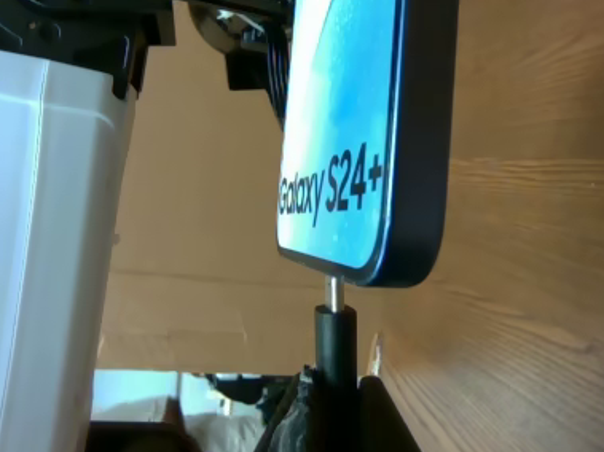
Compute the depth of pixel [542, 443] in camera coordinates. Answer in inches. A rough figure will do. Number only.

19

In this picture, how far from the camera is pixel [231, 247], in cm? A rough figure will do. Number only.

83

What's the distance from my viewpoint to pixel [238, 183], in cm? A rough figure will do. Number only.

82

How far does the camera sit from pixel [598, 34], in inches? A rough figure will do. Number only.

18

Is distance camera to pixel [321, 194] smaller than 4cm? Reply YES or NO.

NO

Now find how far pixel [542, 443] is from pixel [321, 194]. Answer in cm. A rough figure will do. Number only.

50

